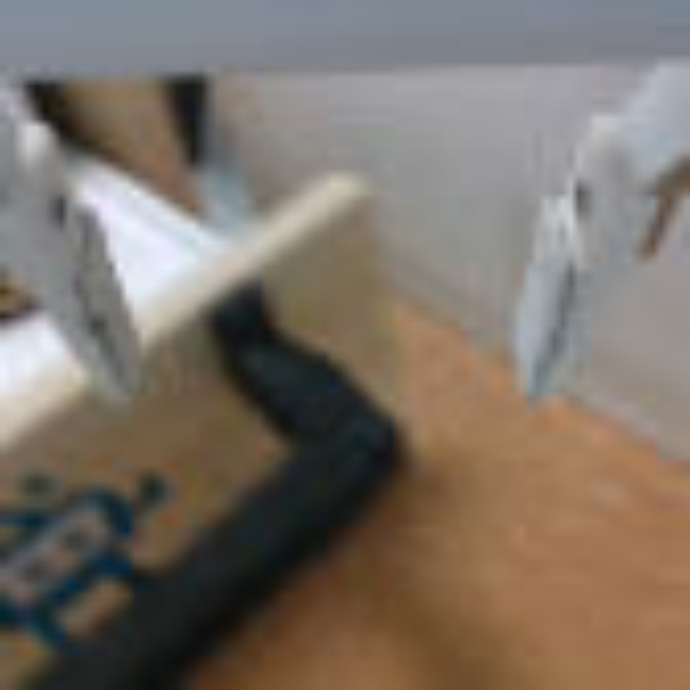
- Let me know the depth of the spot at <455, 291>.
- About 0.487m.
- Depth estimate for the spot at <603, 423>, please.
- About 0.466m.
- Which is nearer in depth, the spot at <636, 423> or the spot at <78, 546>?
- The spot at <78, 546>.
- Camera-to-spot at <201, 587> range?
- About 0.260m.
